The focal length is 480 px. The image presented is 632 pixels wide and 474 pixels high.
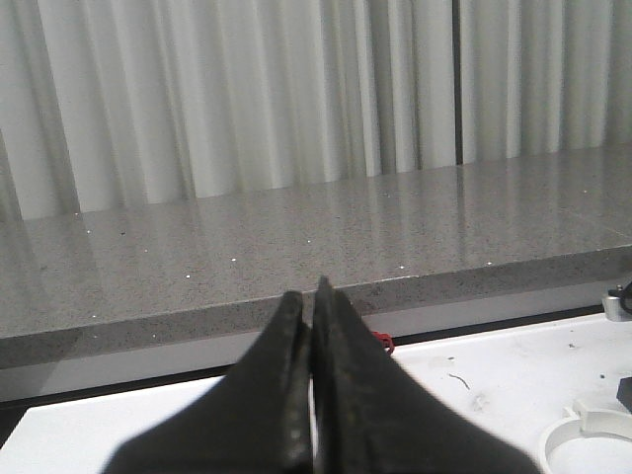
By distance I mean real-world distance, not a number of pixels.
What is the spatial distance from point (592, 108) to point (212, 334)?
1181mm

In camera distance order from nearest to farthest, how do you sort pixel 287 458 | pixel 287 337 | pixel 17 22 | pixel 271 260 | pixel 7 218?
pixel 287 458 < pixel 287 337 < pixel 271 260 < pixel 17 22 < pixel 7 218

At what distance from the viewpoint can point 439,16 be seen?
116.2cm

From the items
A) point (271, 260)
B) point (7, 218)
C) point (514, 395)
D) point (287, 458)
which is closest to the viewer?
point (287, 458)

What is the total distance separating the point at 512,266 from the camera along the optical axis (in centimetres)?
62.9

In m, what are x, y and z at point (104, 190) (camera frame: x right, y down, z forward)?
(-0.524, -0.062, 1.200)

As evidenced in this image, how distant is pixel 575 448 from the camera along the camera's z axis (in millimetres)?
445

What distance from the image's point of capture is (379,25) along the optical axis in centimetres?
117.6

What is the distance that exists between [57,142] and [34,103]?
0.100 m

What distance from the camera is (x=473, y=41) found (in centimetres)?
120.8

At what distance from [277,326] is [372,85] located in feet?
3.799

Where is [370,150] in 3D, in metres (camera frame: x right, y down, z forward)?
(0.139, -0.166, 1.244)

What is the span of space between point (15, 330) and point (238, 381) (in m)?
0.637

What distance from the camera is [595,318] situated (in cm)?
65.5

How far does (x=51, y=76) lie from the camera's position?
1.125m

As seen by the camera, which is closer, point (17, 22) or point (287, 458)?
point (287, 458)

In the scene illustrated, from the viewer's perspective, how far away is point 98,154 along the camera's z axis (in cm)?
117.5

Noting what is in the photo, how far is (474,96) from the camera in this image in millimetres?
1246

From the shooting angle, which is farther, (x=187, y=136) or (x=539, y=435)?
(x=187, y=136)

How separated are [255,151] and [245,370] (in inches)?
46.03

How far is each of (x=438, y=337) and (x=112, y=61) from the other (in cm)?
94.5

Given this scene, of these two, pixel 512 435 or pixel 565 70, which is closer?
pixel 512 435

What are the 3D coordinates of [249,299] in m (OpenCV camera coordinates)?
(-0.085, 0.106, 0.608)
